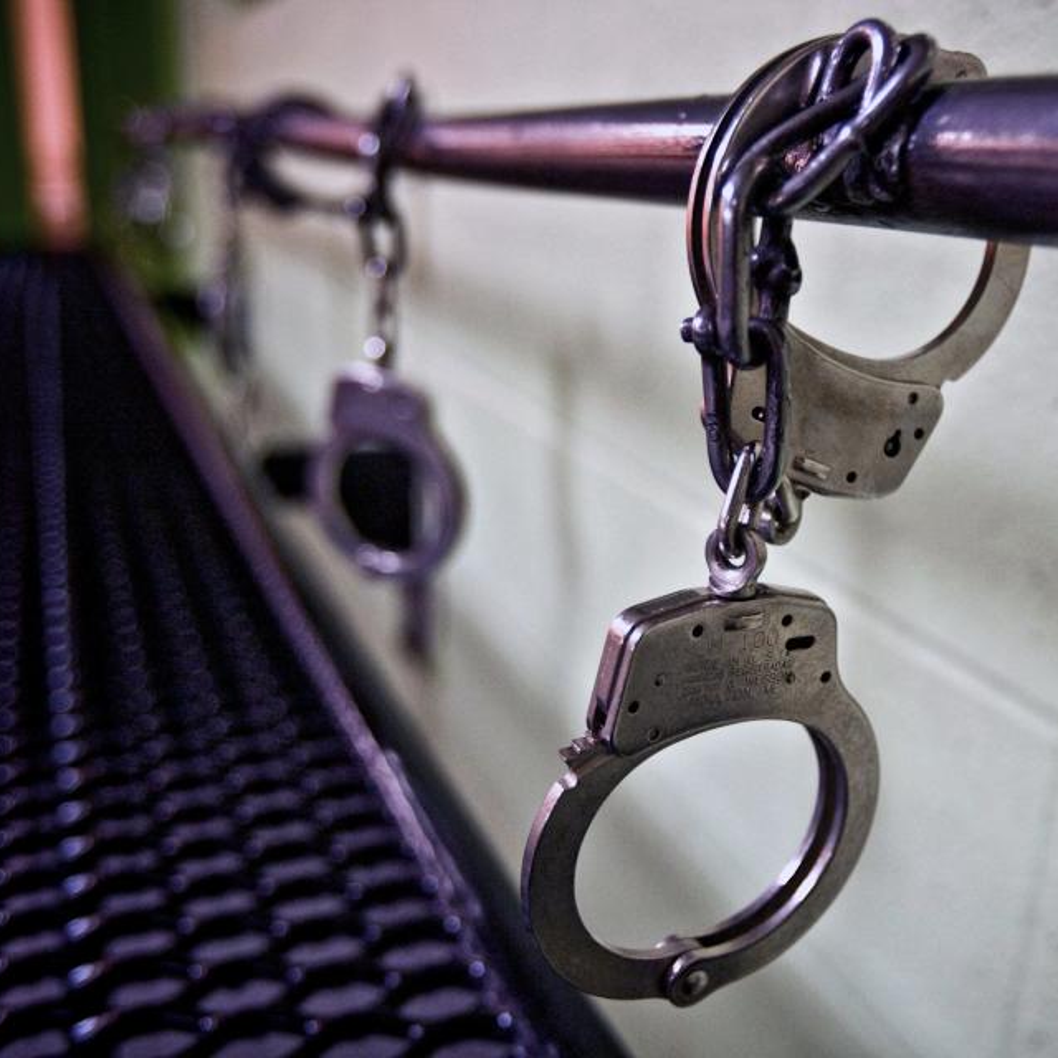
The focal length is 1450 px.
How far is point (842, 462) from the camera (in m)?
0.331
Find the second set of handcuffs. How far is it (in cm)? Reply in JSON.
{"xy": [754, 463], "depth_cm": 30.9}
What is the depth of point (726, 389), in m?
0.302
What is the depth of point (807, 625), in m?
0.333
